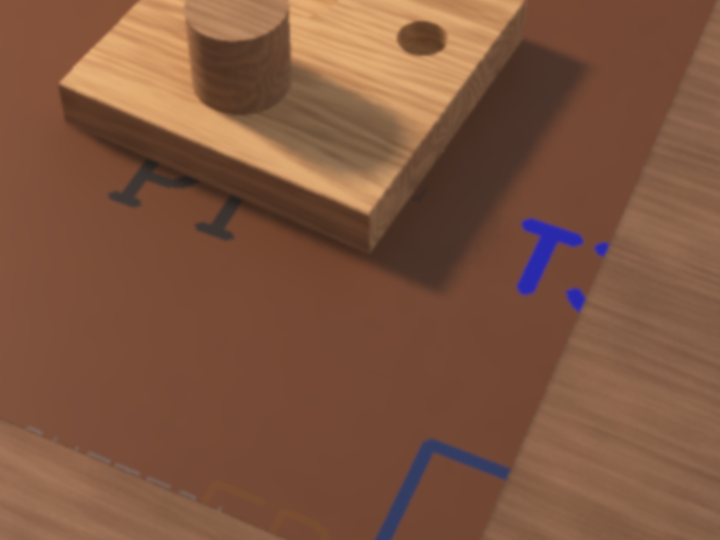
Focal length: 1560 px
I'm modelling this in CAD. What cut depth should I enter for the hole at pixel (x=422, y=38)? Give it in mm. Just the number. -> 11
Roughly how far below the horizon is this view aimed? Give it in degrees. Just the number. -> 51
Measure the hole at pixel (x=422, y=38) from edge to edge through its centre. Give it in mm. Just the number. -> 17
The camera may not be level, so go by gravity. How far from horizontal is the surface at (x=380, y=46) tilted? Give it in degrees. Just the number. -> 0
